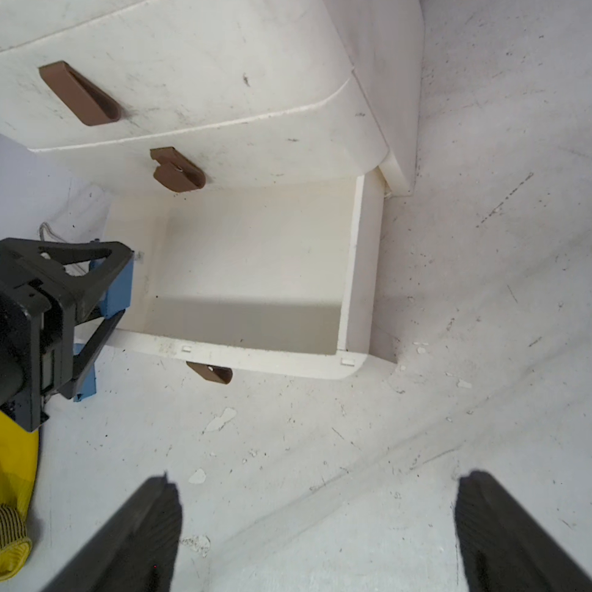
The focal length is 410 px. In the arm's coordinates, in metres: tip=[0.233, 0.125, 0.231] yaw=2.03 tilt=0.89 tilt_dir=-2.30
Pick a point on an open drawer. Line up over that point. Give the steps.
Open drawer: pixel (358, 258)
Going straight down, the gripper lands at: (447, 447)
Error right in the picture: about -0.035 m
Error up in the picture: about 0.109 m
Picture right, in the arm's axes = (cos(yaw), sin(yaw)) = (cos(2.03), sin(2.03)) = (-0.443, 0.896)
Picture up, in the arm's axes = (-sin(yaw), cos(yaw)) = (-0.896, -0.443)
Move = error right * picture right + error up * picture up = -0.035 * (-0.443, 0.896) + 0.109 * (-0.896, -0.443) = (-0.082, -0.080) m
Goal = tip + move = (0.233, 0.125) + (-0.082, -0.080) = (0.151, 0.045) m
Distance to move = sqrt((-0.082)^2 + (-0.080)^2) = 0.115 m
Lined up already (within 0.02 m)? 0.115 >= 0.02, so no
